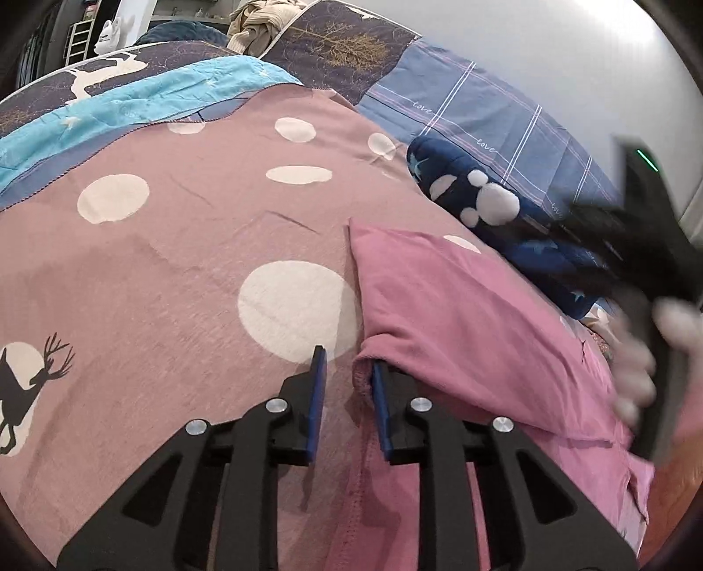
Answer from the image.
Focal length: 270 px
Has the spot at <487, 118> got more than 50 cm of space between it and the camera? yes
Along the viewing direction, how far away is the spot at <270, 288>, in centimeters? approx. 14.2 cm
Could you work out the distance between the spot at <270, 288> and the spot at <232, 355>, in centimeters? approx. 4.6 cm
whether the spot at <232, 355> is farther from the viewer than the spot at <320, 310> no
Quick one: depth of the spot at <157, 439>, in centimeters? approx. 7.1 cm
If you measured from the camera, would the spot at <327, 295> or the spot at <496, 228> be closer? the spot at <327, 295>
